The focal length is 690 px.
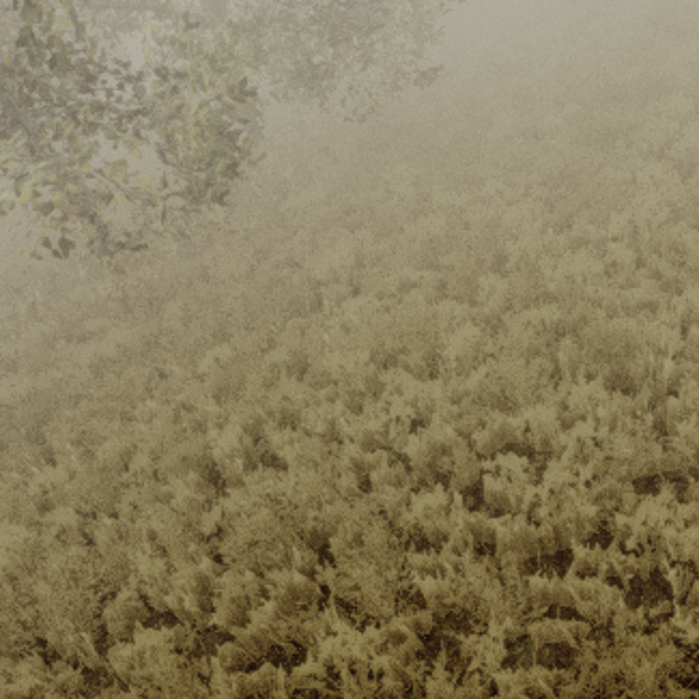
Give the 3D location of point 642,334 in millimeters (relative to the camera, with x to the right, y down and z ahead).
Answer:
(2500, -102, 5840)

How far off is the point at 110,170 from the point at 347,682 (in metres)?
7.36

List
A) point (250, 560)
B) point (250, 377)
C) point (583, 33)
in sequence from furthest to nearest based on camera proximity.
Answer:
point (583, 33)
point (250, 377)
point (250, 560)

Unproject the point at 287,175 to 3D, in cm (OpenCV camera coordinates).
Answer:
(-125, -348, 1475)

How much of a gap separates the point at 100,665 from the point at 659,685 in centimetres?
429

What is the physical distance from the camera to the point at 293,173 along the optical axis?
1468 centimetres

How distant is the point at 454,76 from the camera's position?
16.8m

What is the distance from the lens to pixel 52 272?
14.1 meters

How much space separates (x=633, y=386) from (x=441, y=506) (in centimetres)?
221

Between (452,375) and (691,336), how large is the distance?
2.16m

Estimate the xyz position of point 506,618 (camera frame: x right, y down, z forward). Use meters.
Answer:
(0.97, 1.67, 4.05)

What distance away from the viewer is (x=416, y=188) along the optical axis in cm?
1189

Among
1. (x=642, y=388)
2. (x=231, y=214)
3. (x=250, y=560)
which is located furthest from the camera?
(x=231, y=214)

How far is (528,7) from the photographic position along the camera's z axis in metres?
21.5

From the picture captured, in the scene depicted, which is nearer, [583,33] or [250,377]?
[250,377]

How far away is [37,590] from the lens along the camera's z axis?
558cm

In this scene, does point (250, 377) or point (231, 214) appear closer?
point (250, 377)

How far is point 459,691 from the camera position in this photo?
3912mm

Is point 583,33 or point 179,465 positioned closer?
point 179,465

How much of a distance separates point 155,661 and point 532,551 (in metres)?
2.89

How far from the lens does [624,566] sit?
14.8 feet

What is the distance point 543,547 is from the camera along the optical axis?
4.90 meters

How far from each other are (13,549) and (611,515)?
18.6 ft
